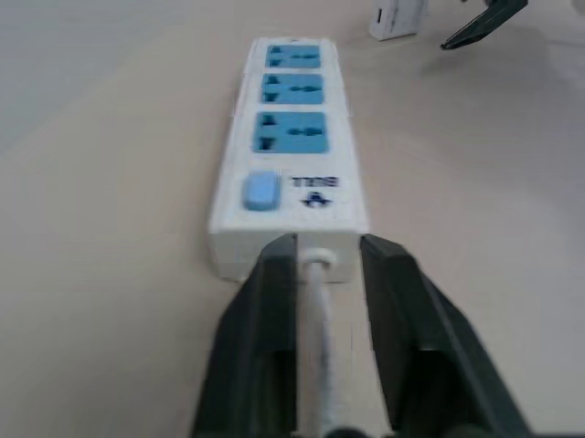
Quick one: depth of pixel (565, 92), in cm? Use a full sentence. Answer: The distance between the camera and pixel (565, 92) comes out to 25.5 cm.
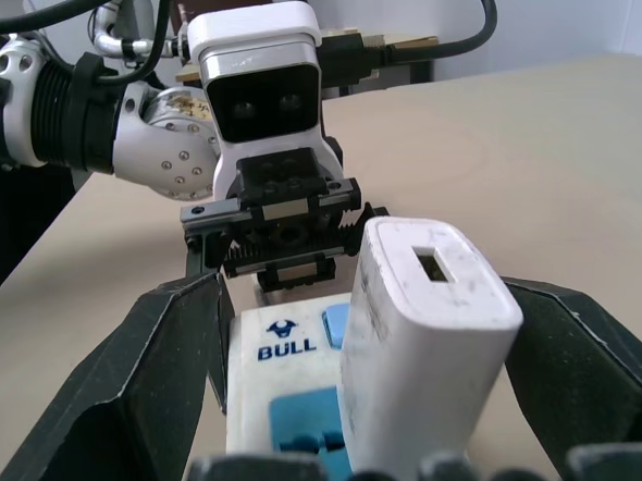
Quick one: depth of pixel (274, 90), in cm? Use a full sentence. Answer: The distance between the camera and pixel (274, 90) comes out to 15.5 cm.
